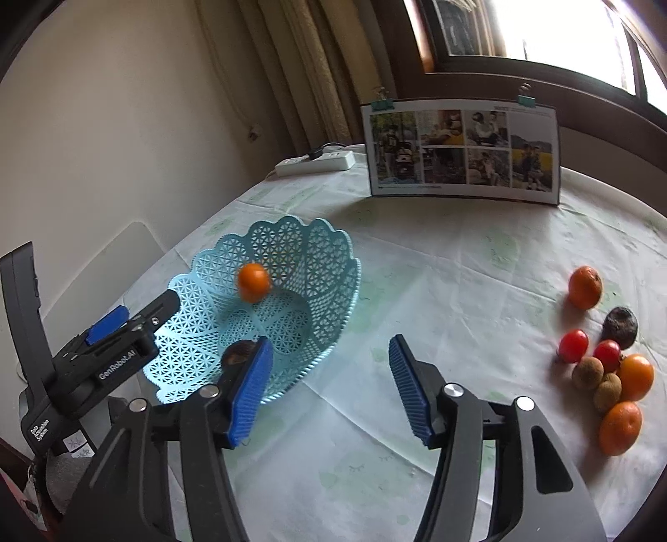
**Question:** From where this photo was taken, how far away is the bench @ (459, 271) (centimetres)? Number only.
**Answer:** 22.7

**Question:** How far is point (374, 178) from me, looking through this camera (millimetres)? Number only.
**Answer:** 361

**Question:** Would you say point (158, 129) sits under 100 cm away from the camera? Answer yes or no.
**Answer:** Yes

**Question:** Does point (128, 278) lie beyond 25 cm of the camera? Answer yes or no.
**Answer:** Yes

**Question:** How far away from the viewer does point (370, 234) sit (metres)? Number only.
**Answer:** 0.307

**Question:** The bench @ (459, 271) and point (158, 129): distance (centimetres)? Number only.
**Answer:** 84.2

